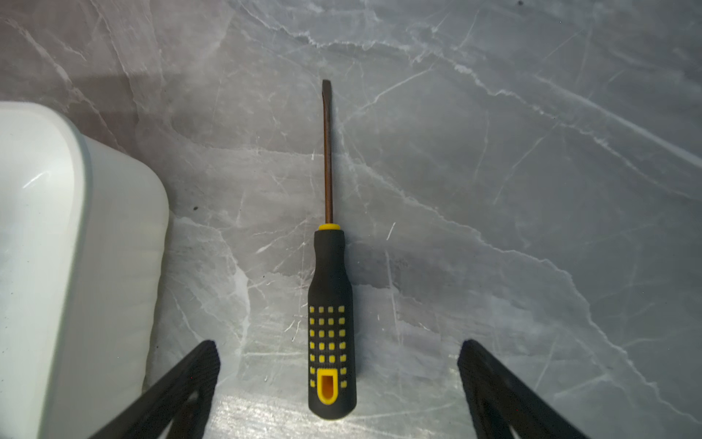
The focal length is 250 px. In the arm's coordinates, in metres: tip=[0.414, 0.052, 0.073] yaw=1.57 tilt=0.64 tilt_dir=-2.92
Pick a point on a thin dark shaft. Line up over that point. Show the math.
Thin dark shaft: at (325, 81)
Where the gripper would land: (353, 324)
Error right in the image ≈ -0.020 m
Error up in the image ≈ 0.149 m
Image right, in the arm's axes = (cos(yaw), sin(yaw)) = (cos(1.57), sin(1.57)) = (0.001, 1.000)
Image up, in the arm's axes = (-sin(yaw), cos(yaw)) = (-1.000, 0.001)
Move = error right · image right + error up · image up = -0.020 · (0.001, 1.000) + 0.149 · (-1.000, 0.001) = (-0.149, -0.020) m
Goal = tip + move = (0.414, 0.052) + (-0.149, -0.020) = (0.265, 0.032) m
Length of the move = √((-0.149)² + (-0.020)²) = 0.150 m
Lined up already (within 0.02 m)? 0.150 ≥ 0.02, so no
